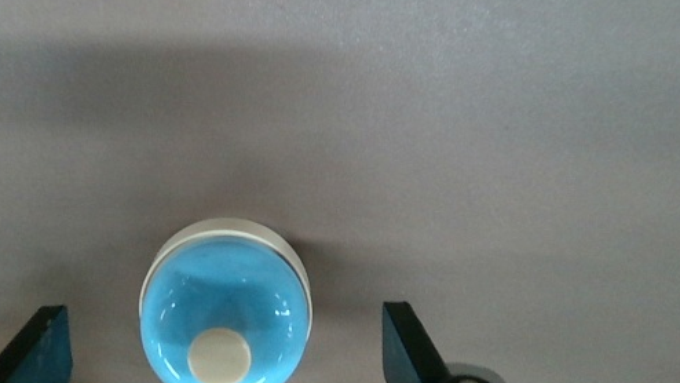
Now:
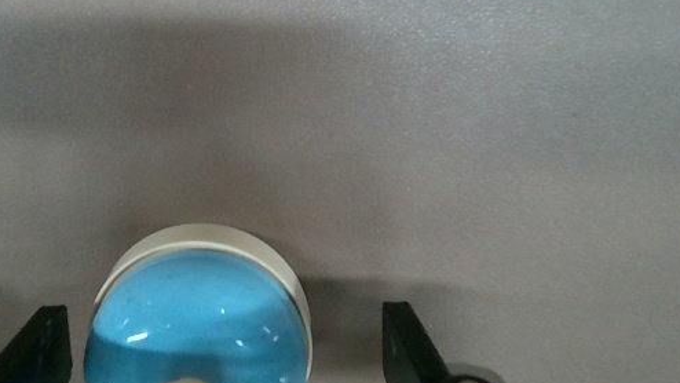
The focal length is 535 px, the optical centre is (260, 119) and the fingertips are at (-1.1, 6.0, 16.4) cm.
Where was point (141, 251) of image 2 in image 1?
[177, 239]
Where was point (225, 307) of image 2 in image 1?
[246, 278]
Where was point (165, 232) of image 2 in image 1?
[196, 223]
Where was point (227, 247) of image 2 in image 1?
[246, 234]
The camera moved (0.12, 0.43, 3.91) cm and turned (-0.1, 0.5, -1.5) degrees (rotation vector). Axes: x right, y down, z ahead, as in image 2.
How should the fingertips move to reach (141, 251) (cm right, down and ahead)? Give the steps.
Match in image 1: (177, 239)
Lens distortion: small
Without the rotation = (177, 239) rotated by (0.1, -0.5, 1.5) degrees = (169, 236)
Shift in x = 169 - 141 = 28 px
Pixels from centre = 169 - 260 = -91 px
Depth = (focal length * move right - pixels from centre * move ahead) / shift = (535 * 0.12 - (-91) * 3.91) / 28 = (64.2 - (-355.81)) / 28 = 420.01 / 28 = 15.0 cm
Right of the camera = (x - centre x) * depth / focal length = (141 - 260) * 15.0 / 535 = -3.3 cm
Down from the camera = (y - centre y) * depth / focal length = (251 - 119) * 15.0 / 535 = 3.7 cm
From the fingertips = (right, down, depth) - fingertips = (-3.3, 3.7, 15.0) - (-1.1, 6.0, 16.4) = (-2.2, -2.3, -1.4) cm
Between the fingers? no
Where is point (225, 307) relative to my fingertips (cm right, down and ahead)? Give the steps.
Match in image 1: (246, 278)
Lens distortion: small
Without the rotation = (246, 278) rotated by (0.1, -0.5, 1.5) degrees = (237, 277)
Shift in y = 277 - 307 = -30 px
Pixels from centre = 277 - 119 = 158 px
Depth = (focal length * move down - pixels from centre * move ahead) / shift = (535 * 0.43 - 158 * 3.91) / (-30) = (230.05 - 617.78) / (-30) = -387.73 / (-30) = 12.9 cm
Right of the camera = (x - centre x) * depth / focal length = (225 - 260) * 12.9 / 535 = -0.8 cm
Down from the camera = (y - centre y) * depth / focal length = (307 - 119) * 12.9 / 535 = 4.5 cm
From the fingertips = (right, down, depth) - fingertips = (-0.8, 4.5, 12.9) - (-1.1, 6.0, 16.4) = (0.3, -1.5, -3.5) cm
Between the fingers? maybe
